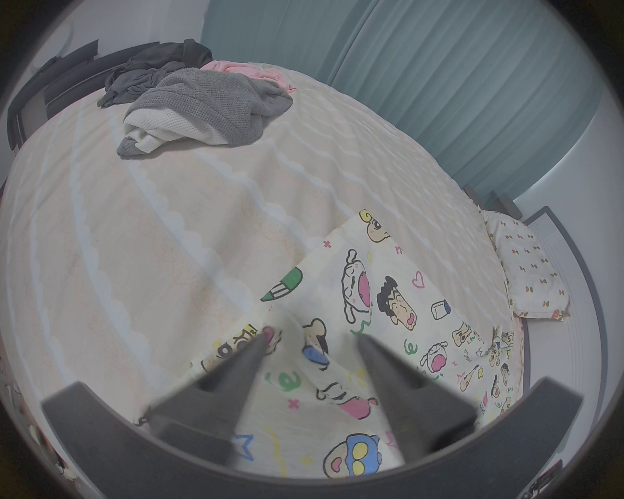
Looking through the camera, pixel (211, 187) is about 14.3 centimeters away.
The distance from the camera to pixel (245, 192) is 15.2 centimeters.
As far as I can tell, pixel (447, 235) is 30.2 centimeters from the camera.
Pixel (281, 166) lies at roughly 19.2 centimeters from the camera.
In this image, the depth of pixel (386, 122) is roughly 68.6 centimeters.
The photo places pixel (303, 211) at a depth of 16.7 centimeters.
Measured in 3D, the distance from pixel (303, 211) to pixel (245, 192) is 6.0 centimeters.
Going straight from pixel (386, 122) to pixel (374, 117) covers 7.8 centimeters.
